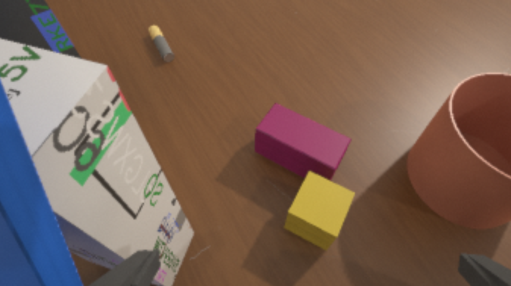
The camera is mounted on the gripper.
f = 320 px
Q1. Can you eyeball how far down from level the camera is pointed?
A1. 58 deg

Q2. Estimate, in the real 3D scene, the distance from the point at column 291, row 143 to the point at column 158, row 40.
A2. 0.171 meters

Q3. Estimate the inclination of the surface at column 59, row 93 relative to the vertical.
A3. 90 deg

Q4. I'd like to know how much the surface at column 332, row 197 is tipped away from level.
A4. 0 deg

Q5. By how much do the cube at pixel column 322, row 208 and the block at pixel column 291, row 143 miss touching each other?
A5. 0.008 meters

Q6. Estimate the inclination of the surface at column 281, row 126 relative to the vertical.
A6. 90 deg

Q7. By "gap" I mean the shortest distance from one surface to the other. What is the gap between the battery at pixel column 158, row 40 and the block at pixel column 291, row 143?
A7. 0.116 meters

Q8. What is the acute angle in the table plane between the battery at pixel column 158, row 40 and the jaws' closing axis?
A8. 60 deg

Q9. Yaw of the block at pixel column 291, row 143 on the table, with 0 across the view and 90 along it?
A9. 32 deg

